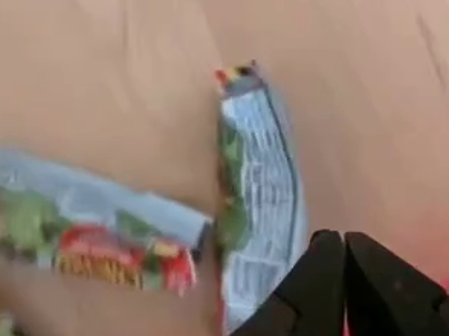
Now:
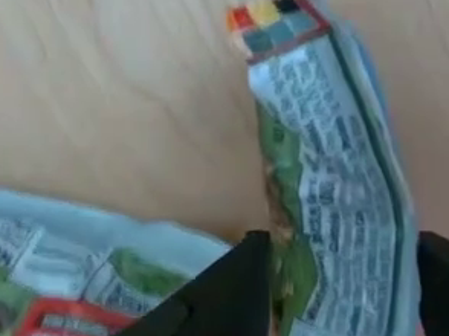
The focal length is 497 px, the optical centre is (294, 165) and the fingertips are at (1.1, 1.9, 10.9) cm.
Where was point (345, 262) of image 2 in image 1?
[264, 214]
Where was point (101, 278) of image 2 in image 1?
[111, 221]
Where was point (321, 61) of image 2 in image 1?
[259, 100]
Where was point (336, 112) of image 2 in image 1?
[265, 127]
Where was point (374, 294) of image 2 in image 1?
[280, 233]
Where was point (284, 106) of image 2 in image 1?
[239, 122]
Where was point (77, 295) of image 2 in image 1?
[98, 225]
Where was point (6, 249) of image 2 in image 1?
[55, 197]
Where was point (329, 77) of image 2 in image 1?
[263, 108]
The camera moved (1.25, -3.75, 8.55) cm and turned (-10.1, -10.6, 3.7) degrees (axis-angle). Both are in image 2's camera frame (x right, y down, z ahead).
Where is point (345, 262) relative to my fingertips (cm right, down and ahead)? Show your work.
Same point in image 1: (264, 214)
Lens distortion: small
With the camera's turn undone = (264, 214) rotated by (10.1, 10.6, -3.7) degrees = (357, 125)
Disparity in y = 125 - 262 = -137 px
Pixels from centre = 125 - 165 = -40 px
Depth = (focal length × move down - pixels from centre × move ahead) / disparity = (497 × (-3.75) - (-40) × 8.55) / (-137) = (-1863.75 - (-342)) / (-137) = -1521.75 / (-137) = 11.1 cm
Right of the camera = (x - centre x) × depth / focal length = (345 - 294) × 11.1 / 497 = 1.1 cm
Down from the camera = (y - centre y) × depth / focal length = (262 - 165) × 11.1 / 497 = 2.2 cm
Offset = (right, down, depth) - fingertips = (1.1, 2.2, 11.1) - (1.1, 1.9, 10.9) = (0.0, 0.3, 0.2) cm
Between the fingers? yes
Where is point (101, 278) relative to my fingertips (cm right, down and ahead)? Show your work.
Same point in image 1: (111, 221)
Lens distortion: small
With the camera's turn undone = (111, 221) rotated by (10.1, 10.6, -3.7) degrees = (212, 141)
Disparity in y = 141 - 278 = -137 px
Pixels from centre = 141 - 165 = -24 px
Depth = (focal length × move down - pixels from centre × move ahead) / disparity = (497 × (-3.75) - (-24) × 8.55) / (-137) = (-1863.75 - (-205.2)) / (-137) = -1658.55 / (-137) = 12.1 cm
Right of the camera = (x - centre x) × depth / focal length = (101 - 294) × 12.1 / 497 = -4.7 cm
Down from the camera = (y - centre y) × depth / focal length = (278 - 165) × 12.1 / 497 = 2.8 cm
Offset = (right, down, depth) - fingertips = (-4.7, 2.8, 12.1) - (1.1, 1.9, 10.9) = (-5.8, 0.9, 1.2) cm
Between the fingers? no
